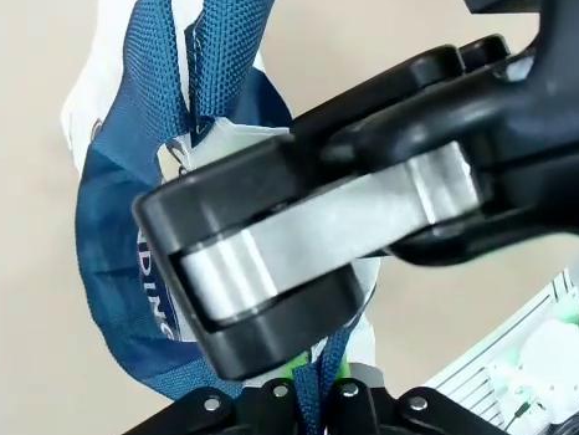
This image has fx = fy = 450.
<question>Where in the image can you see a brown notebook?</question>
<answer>There isn't a brown notebook in this view.</answer>
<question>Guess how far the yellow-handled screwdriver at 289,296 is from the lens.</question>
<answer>I don't see any yellow-handled screwdriver in this image.</answer>
